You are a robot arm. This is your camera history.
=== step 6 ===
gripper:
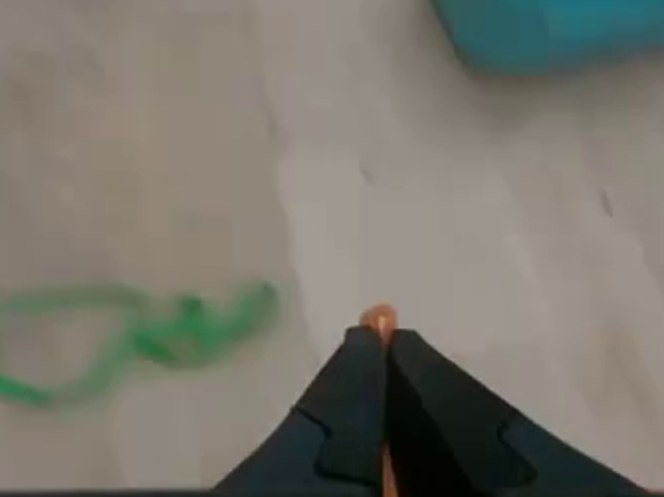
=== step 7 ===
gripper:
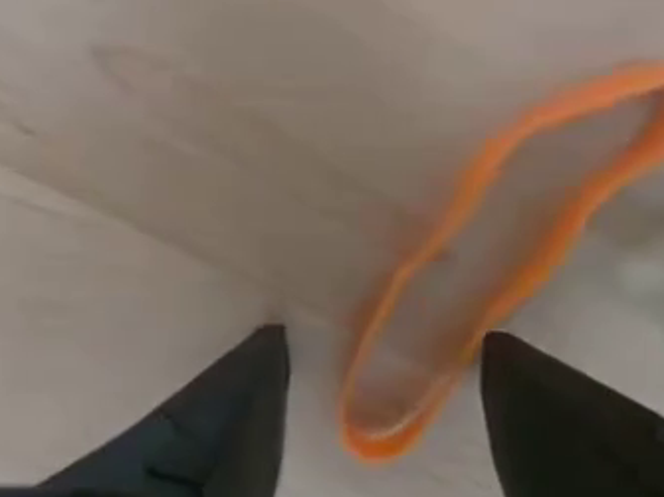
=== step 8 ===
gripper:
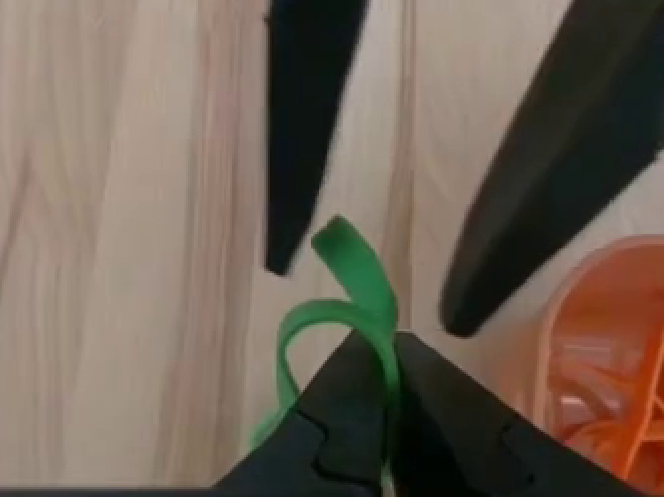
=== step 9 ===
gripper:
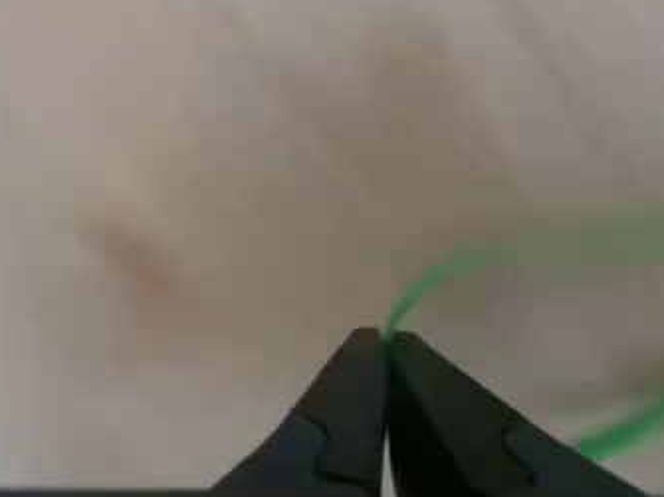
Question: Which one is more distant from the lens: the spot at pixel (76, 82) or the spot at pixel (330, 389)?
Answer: spot at pixel (76, 82)

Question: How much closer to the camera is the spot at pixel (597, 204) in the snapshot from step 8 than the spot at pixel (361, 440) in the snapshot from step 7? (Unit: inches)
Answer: 0.9

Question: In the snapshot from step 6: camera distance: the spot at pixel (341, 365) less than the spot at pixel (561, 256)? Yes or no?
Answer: yes

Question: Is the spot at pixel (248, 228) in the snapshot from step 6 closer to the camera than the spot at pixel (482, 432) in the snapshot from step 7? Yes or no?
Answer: no

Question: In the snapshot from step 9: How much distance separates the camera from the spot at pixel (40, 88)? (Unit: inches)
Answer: 4.3

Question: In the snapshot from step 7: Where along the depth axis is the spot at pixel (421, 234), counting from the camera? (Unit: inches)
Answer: 3.7

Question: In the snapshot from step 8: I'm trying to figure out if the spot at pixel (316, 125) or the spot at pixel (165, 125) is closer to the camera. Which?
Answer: spot at pixel (316, 125)

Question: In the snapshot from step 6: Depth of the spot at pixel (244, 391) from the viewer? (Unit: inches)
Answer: 9.3

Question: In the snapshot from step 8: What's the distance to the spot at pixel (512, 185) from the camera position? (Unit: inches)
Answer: 3.5

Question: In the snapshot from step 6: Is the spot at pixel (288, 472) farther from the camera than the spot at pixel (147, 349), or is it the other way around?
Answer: spot at pixel (147, 349)

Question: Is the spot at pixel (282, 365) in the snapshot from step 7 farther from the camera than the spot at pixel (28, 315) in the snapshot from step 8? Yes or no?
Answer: no

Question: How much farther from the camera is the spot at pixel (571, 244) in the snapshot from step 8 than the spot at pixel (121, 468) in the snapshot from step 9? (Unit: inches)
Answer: 2.9

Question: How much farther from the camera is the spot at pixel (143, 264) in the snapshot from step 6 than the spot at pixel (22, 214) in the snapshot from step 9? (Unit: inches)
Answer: 5.5

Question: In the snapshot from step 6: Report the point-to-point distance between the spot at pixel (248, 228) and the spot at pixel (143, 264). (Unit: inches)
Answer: 1.7

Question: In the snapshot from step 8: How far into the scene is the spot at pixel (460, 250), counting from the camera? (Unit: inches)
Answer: 3.9

